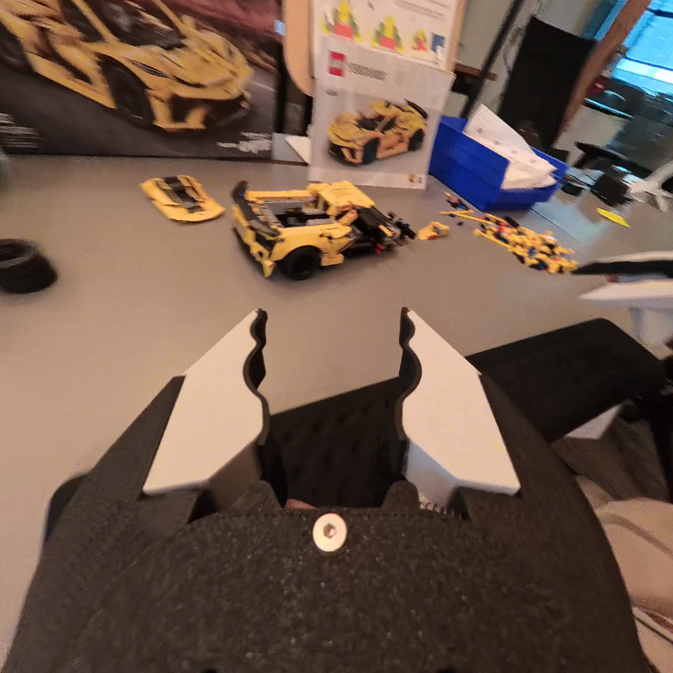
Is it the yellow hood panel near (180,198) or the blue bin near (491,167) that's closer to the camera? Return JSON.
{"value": "yellow hood panel"}

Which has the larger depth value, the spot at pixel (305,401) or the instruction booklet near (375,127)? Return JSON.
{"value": "instruction booklet near (375,127)"}

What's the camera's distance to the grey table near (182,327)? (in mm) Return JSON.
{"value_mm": 263}

